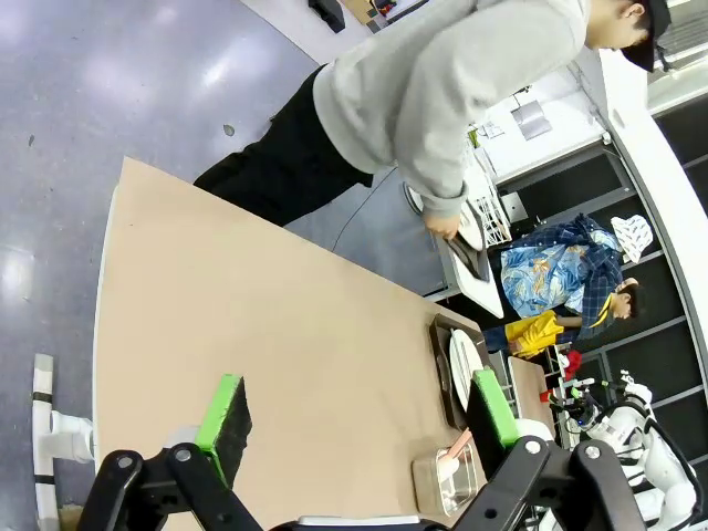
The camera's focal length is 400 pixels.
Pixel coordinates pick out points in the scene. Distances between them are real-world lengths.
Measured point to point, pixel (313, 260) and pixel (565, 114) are 4.68 metres apart.
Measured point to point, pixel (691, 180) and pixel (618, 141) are 1.00 metres apart.
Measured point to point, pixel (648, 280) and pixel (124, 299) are 4.33 metres apart.
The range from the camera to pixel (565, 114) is 4.06 metres.
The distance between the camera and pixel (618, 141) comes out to 3.73 metres.
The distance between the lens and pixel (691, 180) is 3.09 metres.
